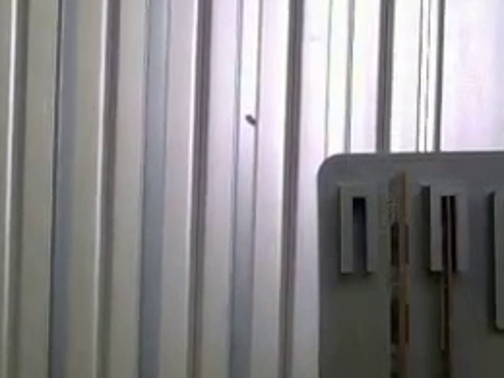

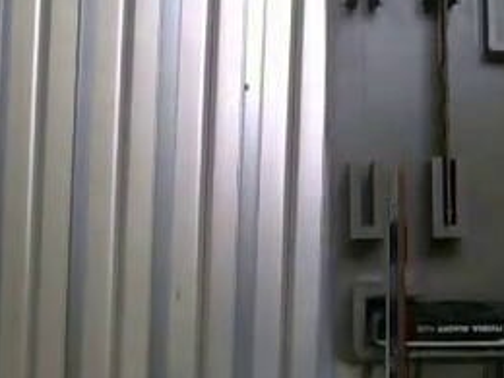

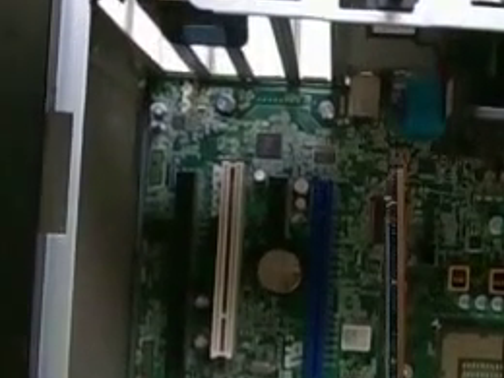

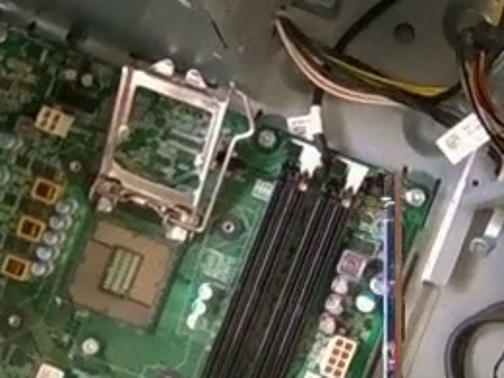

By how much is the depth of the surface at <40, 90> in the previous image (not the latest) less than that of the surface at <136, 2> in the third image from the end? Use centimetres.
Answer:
17.5 centimeters
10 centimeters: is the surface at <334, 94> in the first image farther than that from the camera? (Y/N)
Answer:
Y
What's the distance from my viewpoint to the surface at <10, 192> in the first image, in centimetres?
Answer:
About 34.6 centimeters
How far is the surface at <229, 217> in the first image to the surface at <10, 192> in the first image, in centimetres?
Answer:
About 9.6 centimeters
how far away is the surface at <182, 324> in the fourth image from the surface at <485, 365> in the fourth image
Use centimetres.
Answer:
About 14.1 centimeters
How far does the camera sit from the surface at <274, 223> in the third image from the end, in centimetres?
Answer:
About 35.9 centimeters
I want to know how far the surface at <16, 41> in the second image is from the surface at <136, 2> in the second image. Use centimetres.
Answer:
About 5.9 centimeters
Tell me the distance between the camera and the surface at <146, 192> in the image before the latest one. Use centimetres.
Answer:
About 35.3 centimeters
